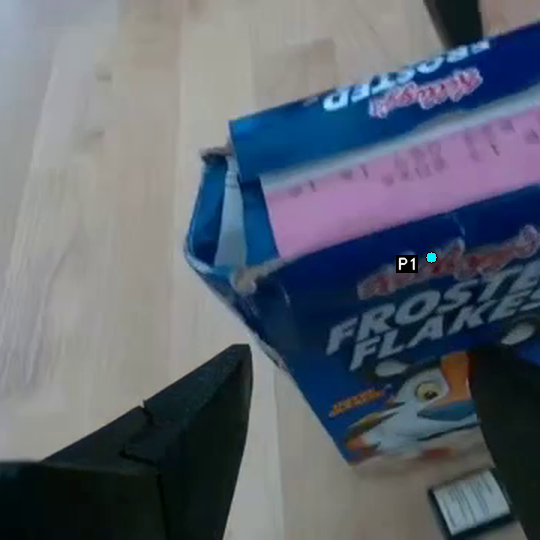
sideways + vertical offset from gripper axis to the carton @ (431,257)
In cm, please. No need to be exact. right by 1 cm, up by 3 cm
